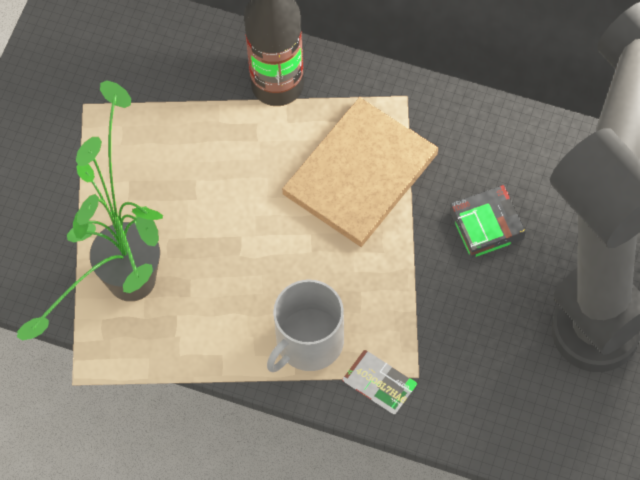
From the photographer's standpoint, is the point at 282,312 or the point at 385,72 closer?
the point at 282,312

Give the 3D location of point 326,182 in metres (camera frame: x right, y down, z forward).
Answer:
(0.009, -0.080, 2.679)

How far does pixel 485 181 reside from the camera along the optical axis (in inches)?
106.23

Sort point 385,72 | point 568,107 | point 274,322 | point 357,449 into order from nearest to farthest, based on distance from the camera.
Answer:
point 274,322 → point 385,72 → point 568,107 → point 357,449

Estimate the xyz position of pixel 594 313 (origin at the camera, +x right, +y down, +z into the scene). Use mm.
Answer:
(348, 93, 2449)

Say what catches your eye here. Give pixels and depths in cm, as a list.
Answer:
- box (487, 221): 264.2 cm
- card (379, 381): 257.6 cm

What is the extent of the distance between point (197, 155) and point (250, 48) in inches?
7.24

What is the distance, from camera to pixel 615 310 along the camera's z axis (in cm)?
243.3

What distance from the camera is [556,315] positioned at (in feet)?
8.45

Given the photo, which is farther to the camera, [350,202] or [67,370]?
[67,370]

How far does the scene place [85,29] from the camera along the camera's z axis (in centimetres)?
281.4

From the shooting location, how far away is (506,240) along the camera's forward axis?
2.64 meters

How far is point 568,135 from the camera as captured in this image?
272.6cm

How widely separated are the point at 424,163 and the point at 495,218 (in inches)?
5.12

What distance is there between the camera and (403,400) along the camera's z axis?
2564 mm

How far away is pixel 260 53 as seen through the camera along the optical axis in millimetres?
2624

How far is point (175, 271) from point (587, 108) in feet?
2.44

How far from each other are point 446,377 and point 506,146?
0.36 metres
